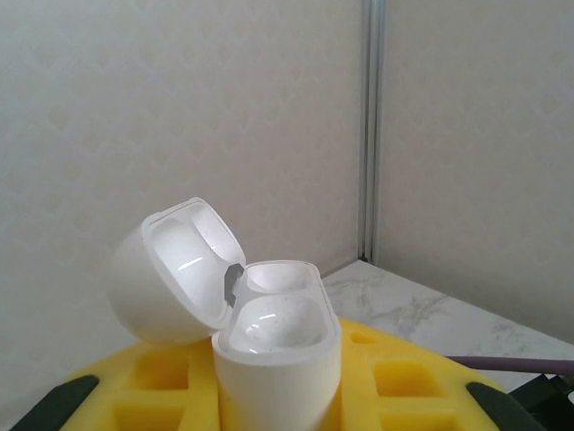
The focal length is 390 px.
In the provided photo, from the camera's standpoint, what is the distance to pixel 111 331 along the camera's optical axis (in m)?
0.61

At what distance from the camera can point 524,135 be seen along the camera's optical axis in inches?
27.15

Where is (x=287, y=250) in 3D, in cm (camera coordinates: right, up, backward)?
(0.0, -7.5, -84.6)

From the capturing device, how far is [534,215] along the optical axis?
0.71 metres

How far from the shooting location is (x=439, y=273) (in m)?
0.90

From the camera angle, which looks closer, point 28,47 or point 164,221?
point 164,221

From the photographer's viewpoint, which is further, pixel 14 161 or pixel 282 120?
pixel 282 120

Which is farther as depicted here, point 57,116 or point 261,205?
point 261,205

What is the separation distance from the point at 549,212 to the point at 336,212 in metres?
0.42

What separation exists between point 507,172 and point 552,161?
7.4 centimetres

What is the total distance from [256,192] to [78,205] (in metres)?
0.31

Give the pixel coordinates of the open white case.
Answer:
[275,354]

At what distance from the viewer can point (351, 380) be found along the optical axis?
0.06 meters

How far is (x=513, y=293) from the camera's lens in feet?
2.56

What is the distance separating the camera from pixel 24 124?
0.46 metres

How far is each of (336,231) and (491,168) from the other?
1.180ft

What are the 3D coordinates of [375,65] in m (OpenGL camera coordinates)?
(0.194, 0.329, -0.859)

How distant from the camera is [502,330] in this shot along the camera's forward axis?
694 mm
